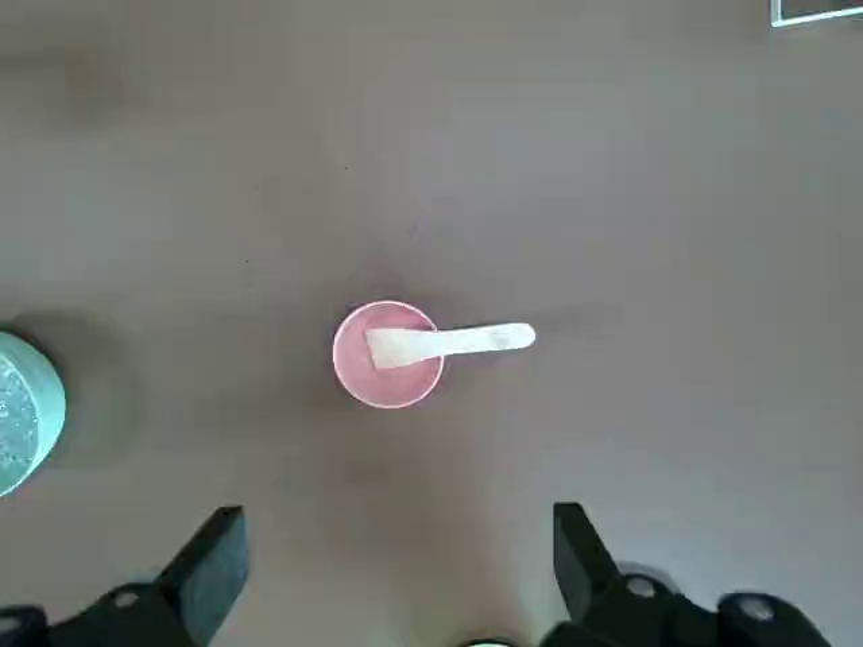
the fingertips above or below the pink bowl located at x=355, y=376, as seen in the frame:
Below.
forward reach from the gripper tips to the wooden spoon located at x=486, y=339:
37.2 centimeters.
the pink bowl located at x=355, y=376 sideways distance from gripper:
Left 8.1 centimeters.
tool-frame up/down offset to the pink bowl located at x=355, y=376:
Down 5.3 centimeters.
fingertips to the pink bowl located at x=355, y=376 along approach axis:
42.8 centimeters.
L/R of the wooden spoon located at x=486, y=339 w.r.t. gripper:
Right.
